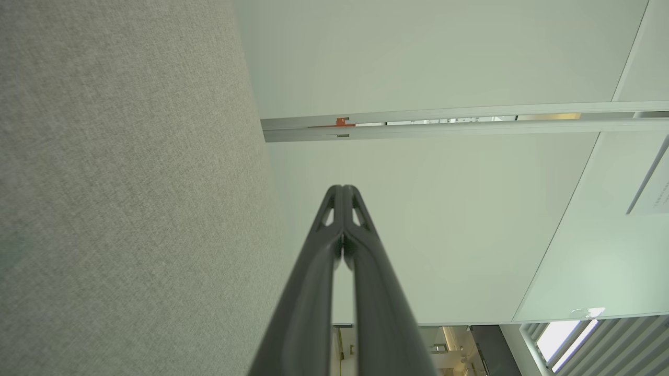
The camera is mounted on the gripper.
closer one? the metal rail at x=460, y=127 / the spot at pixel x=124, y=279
spot at pixel x=124, y=279

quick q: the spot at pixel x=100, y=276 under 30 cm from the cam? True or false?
true

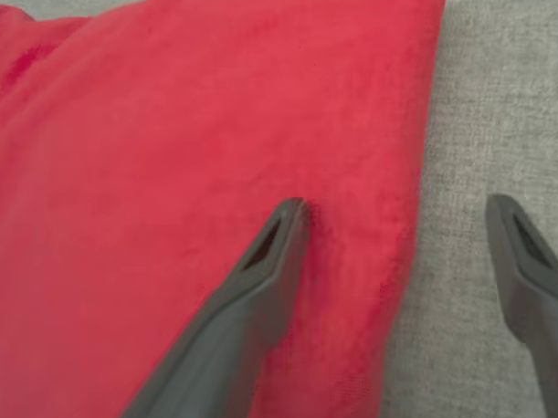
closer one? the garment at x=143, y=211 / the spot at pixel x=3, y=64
garment at x=143, y=211

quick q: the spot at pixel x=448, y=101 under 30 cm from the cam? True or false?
true

